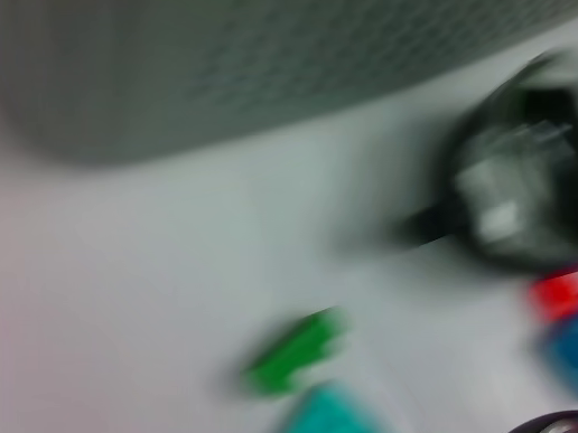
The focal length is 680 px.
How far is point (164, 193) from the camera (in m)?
0.231
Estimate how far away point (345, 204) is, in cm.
24.8
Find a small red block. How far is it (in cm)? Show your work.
Pixel: (561, 295)
Opposite edges: (555, 275), (574, 314)
Size in the image = √((574 − 555)² + (314 − 275)²) = 43 px
Real size ≈ 1.6 cm
Distance = focal length × real size / size in the image = 680 × 1.6 / 43 = 25.3 cm
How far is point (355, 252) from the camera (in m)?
0.244
